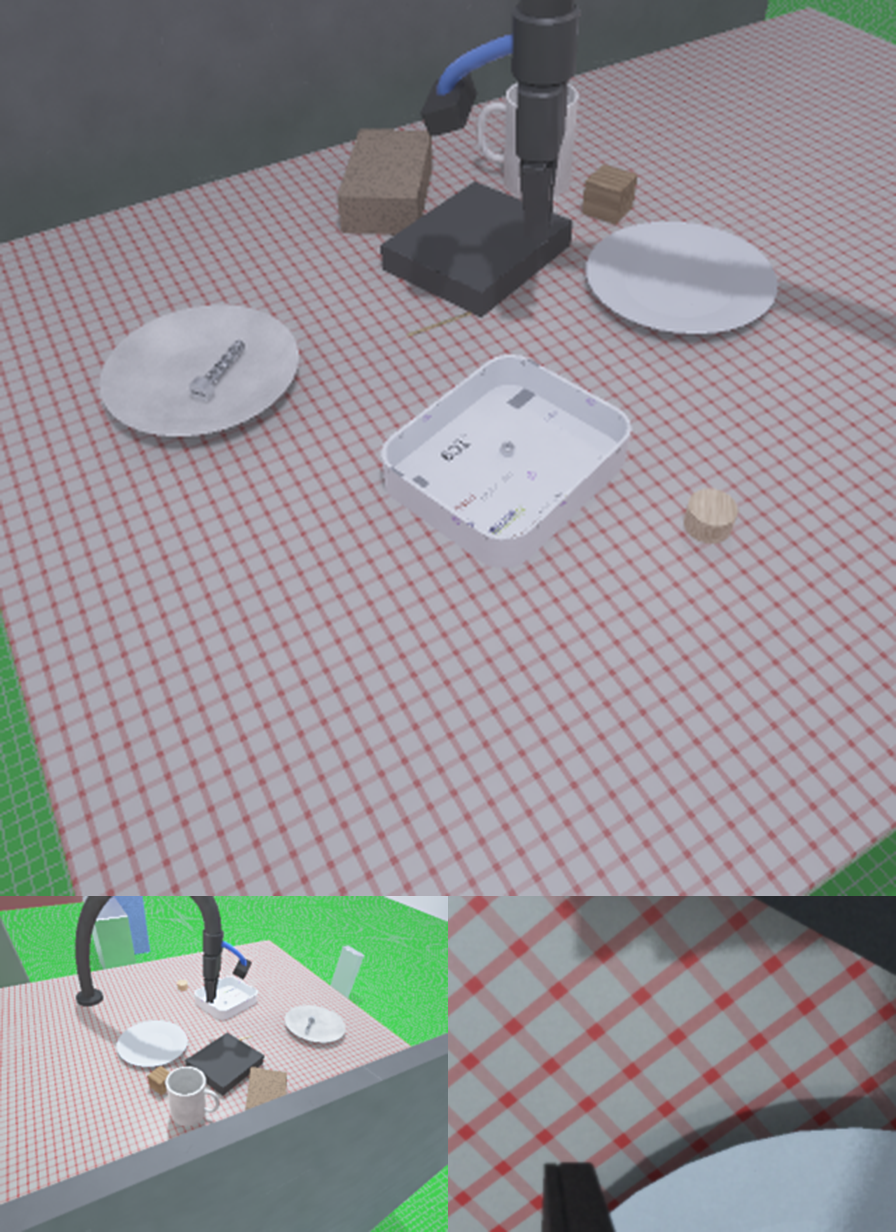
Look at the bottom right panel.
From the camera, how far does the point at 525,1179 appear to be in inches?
10.53

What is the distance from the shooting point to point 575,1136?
0.264m

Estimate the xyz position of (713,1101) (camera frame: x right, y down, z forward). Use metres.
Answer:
(0.013, 0.012, 0.267)

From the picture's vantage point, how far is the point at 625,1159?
0.888 feet

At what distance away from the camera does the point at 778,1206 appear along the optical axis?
10.99 inches

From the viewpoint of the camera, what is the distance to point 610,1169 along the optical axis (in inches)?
10.69

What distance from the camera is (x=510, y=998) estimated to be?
0.238 meters

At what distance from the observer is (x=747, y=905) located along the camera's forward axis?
239 mm

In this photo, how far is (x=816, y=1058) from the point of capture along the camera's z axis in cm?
26.6

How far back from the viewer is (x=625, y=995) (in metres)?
0.245
